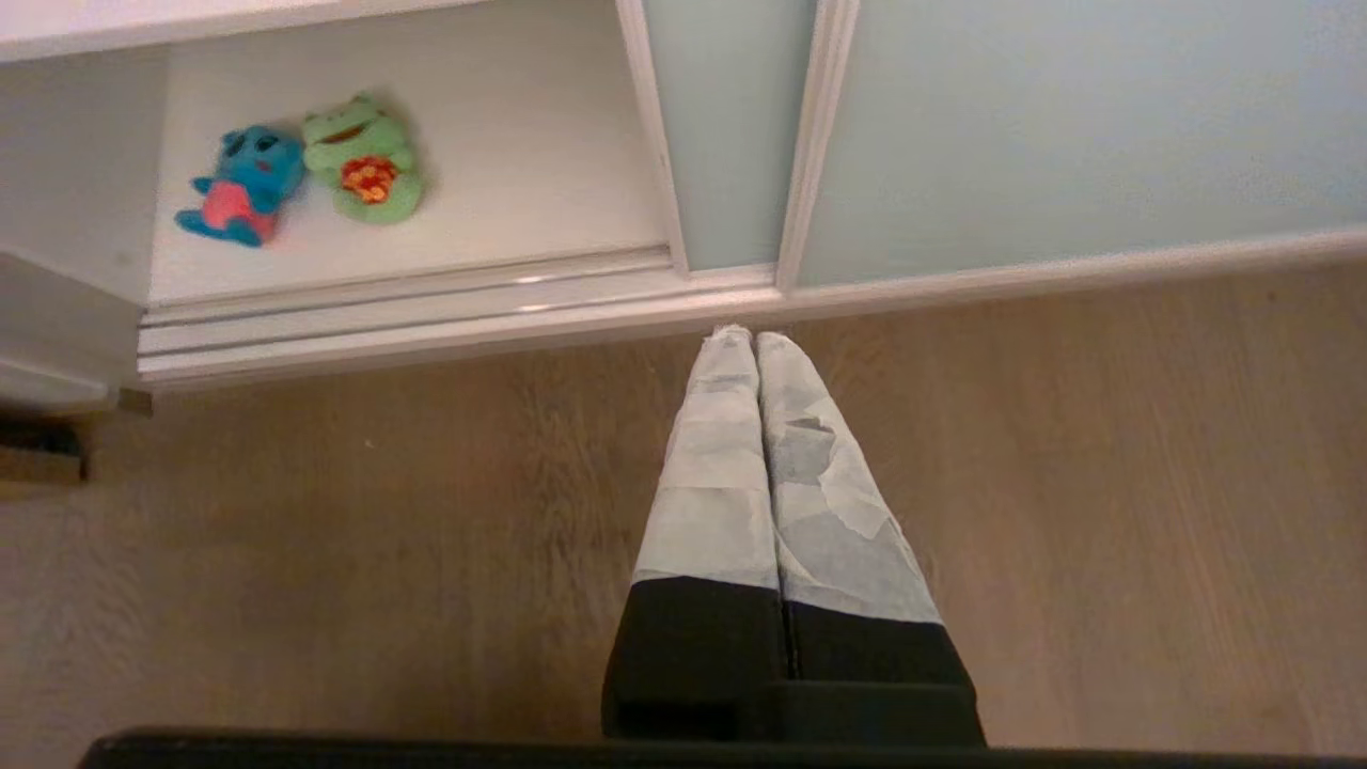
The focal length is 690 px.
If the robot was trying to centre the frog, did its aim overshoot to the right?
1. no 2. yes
2. yes
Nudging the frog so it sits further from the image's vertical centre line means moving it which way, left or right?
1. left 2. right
1. left
